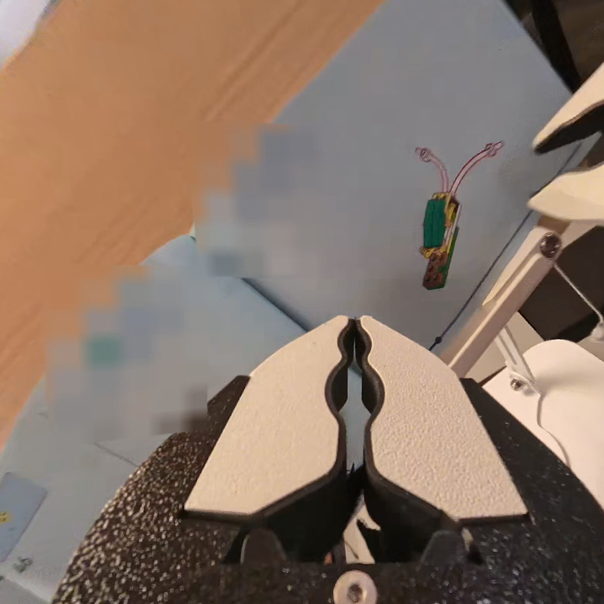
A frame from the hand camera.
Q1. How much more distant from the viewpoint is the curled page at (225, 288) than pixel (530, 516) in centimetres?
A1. 10.8

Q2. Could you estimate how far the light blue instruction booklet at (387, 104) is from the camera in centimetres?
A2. 16.9

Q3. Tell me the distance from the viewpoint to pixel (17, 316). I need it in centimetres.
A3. 17.0

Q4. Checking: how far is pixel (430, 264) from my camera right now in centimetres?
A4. 16.7

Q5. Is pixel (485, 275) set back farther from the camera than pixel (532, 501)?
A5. yes

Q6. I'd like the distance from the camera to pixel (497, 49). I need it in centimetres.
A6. 18.1

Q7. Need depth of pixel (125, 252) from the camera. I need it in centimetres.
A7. 17.3

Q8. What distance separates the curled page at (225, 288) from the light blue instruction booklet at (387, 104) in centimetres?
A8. 10.9

